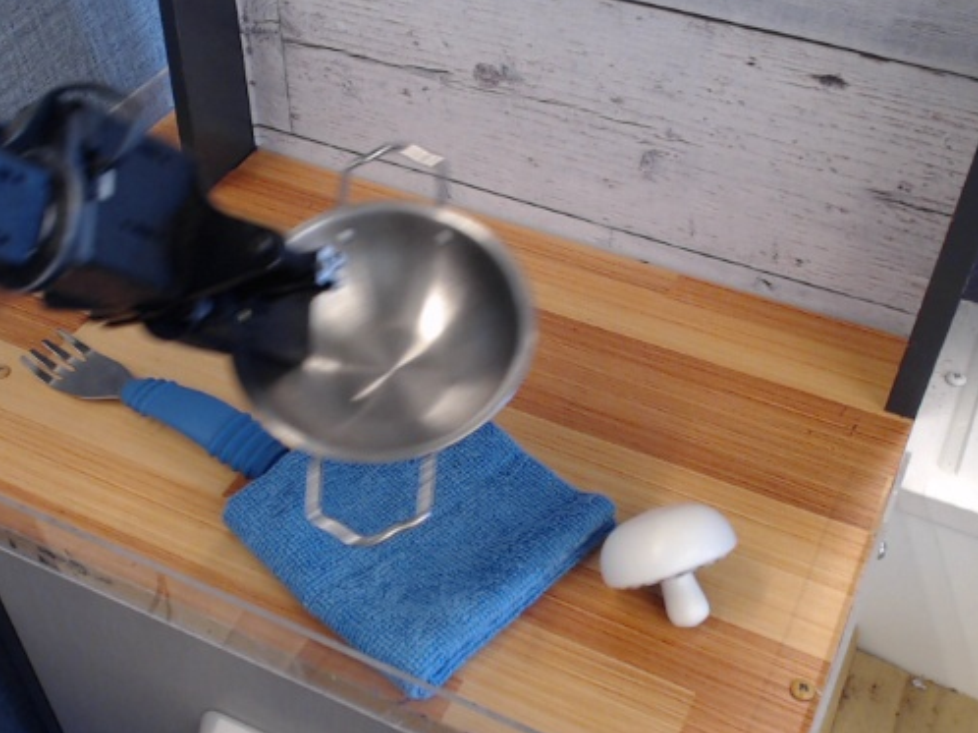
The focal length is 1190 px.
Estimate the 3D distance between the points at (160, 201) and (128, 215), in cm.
1.3
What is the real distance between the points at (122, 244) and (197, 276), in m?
0.023
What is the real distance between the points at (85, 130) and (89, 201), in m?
0.020
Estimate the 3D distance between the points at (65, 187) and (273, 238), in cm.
5.6
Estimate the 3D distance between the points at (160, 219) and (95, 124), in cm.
3.2
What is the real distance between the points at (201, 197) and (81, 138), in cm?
4.0
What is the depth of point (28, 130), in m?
0.333
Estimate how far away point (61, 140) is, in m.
0.323
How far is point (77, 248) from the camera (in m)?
0.320
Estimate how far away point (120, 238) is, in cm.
33.3
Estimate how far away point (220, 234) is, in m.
0.344
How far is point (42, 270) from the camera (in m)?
0.313
